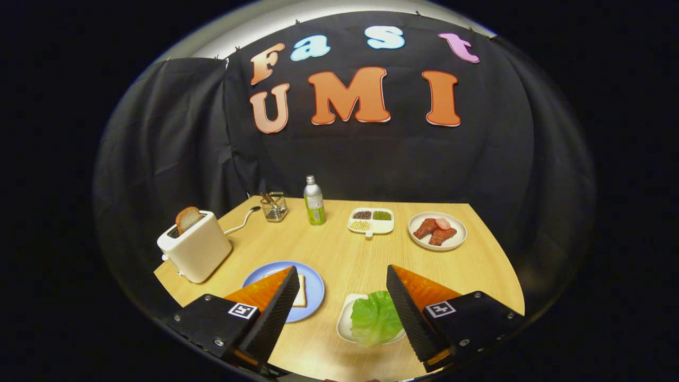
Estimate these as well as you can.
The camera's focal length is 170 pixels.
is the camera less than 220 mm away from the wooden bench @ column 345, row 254 No
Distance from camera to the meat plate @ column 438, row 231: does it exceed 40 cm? Yes
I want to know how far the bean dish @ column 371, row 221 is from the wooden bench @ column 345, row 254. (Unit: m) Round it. 0.18 m
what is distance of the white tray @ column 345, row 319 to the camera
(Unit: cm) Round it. 26 cm
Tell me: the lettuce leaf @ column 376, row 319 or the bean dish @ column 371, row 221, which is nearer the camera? The lettuce leaf
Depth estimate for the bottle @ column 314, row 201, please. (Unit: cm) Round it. 58 cm
